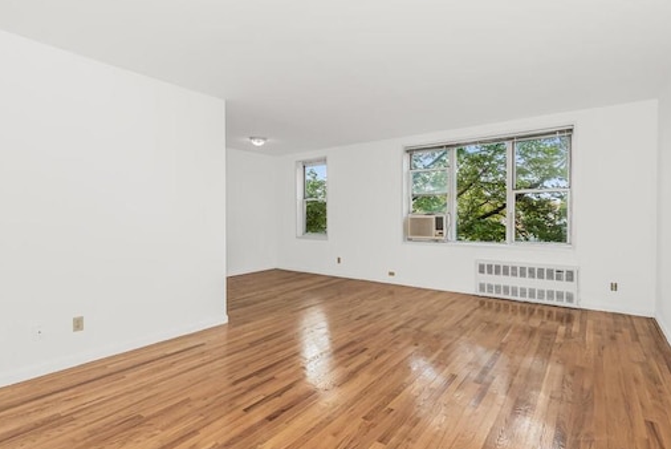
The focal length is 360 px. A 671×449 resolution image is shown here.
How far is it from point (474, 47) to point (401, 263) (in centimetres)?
381

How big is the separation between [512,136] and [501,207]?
997mm

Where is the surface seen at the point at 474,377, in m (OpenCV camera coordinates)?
(1.00, 1.11, 2.60)

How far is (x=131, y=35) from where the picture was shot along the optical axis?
247 centimetres

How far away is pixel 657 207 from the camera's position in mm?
4007

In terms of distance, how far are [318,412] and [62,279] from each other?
2.21 metres

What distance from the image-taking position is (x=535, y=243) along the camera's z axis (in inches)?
192

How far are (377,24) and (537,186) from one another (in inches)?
141

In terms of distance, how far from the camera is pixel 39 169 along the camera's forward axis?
8.49 ft

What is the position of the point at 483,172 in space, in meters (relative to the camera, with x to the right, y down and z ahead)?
(2.17, -0.77, 5.28)

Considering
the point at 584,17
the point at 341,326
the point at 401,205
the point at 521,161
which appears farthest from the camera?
the point at 401,205

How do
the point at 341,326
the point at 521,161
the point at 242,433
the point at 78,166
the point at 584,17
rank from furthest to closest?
the point at 521,161 > the point at 341,326 > the point at 78,166 > the point at 584,17 > the point at 242,433

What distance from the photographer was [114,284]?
303cm

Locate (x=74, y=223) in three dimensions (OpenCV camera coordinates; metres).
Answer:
(-2.07, -0.01, 2.78)

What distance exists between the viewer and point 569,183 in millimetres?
4637

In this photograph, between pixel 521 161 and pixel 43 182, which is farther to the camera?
pixel 521 161

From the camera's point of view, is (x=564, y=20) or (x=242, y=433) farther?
(x=564, y=20)

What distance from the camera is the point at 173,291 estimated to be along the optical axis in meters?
3.45

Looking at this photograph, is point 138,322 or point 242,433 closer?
point 242,433

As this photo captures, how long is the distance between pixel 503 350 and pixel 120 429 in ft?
9.52

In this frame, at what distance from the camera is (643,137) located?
411cm

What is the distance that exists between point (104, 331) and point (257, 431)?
1.85 m

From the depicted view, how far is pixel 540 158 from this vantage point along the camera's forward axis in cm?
483
